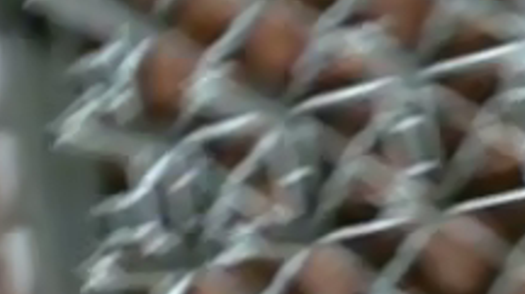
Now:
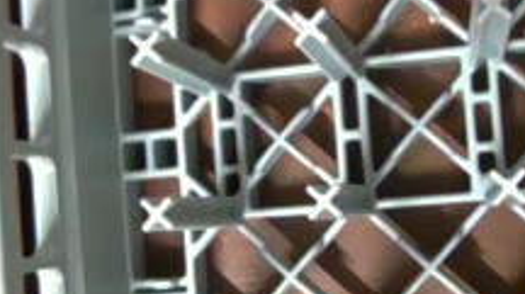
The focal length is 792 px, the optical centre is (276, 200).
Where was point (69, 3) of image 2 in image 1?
[28, 91]
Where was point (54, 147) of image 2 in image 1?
[27, 222]
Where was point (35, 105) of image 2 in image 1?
[2, 192]
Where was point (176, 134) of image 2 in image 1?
[142, 195]
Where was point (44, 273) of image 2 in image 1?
out of view
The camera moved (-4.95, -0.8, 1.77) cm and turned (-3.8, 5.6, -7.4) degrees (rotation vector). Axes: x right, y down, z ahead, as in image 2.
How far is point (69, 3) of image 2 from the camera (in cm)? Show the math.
In image 1: (28, 91)
Lens distortion: small
Without the rotation = (28, 91) rotated by (3.8, -5.6, 7.4) degrees = (-43, -6)
Parallax in x = -43 - 69 = -112 px
Pixels from centre = -43 - 276 = -319 px
Depth = (focal length × move right - pixels from centre × move ahead) / parallax = (792 × (-4.95) - (-319) × 1.77) / (-112) = (-3920.4 - (-564.63)) / (-112) = -3355.77 / (-112) = 30.0 cm
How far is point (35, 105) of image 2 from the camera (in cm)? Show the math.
In image 1: (2, 192)
Lens distortion: small
Without the rotation = (2, 192) rotated by (3.8, -5.6, 7.4) degrees = (-82, 96)
Parallax in x = -82 - 35 = -117 px
Pixels from centre = -82 - 276 = -358 px
Depth = (focal length × move right - pixels from centre × move ahead) / parallax = (792 × (-4.95) - (-358) × 1.77) / (-117) = (-3920.4 - (-633.66)) / (-117) = -3286.74 / (-117) = 28.1 cm
